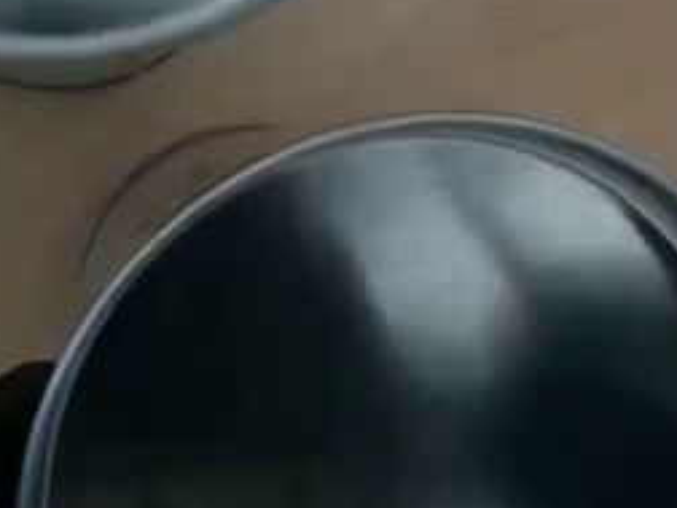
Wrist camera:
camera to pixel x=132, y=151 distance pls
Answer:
16.3 centimetres
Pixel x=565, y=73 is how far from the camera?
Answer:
18.5 centimetres
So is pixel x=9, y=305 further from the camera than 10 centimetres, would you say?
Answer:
Yes
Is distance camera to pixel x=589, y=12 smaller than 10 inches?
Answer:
Yes
